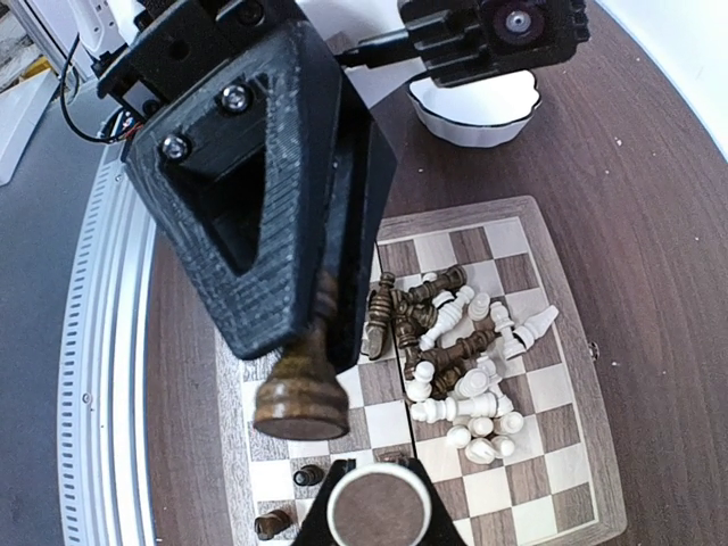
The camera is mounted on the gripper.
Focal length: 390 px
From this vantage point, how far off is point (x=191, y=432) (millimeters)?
286 millimeters
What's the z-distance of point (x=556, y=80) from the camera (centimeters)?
40.7 centimeters
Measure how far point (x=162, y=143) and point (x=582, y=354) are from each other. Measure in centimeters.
28.8 centimeters
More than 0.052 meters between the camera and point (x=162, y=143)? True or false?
true
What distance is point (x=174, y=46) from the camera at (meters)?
0.085 meters
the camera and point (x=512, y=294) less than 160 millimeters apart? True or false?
false
